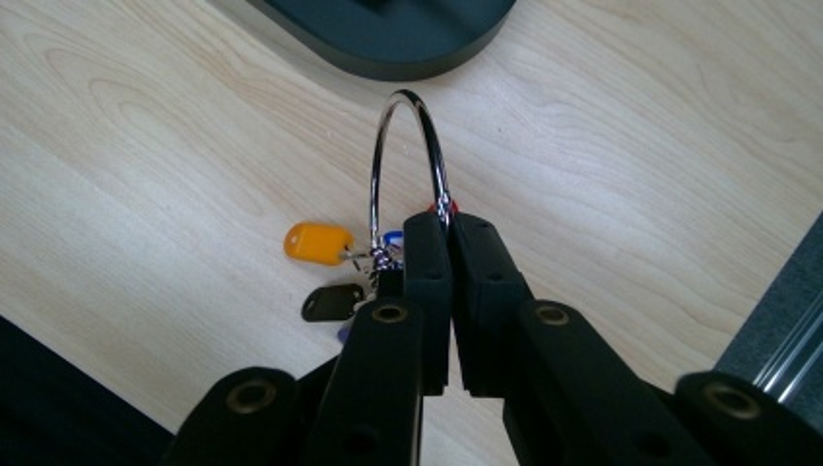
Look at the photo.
Looking at the orange fob near (315, 241), how wide is it?
Roughly 2.3 centimetres.
Find the depth of the tray near (408, 39).
Roughly 24.8 centimetres.
Can u tell how long the orange fob near (315, 241) is
Roughly 3.6 centimetres.
